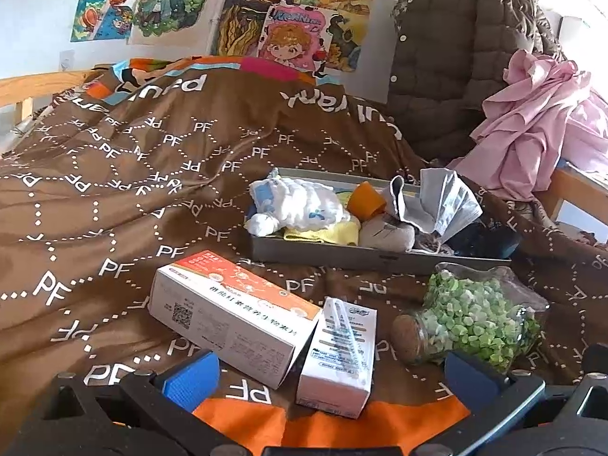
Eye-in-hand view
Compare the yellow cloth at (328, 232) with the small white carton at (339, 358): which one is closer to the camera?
The small white carton.

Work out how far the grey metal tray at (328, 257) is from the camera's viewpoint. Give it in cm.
Approximately 43.1 cm.

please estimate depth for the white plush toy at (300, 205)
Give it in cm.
Approximately 41.2 cm.

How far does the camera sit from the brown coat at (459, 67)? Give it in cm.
Approximately 80.9 cm.

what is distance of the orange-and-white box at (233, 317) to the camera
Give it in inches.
Approximately 9.9 in.

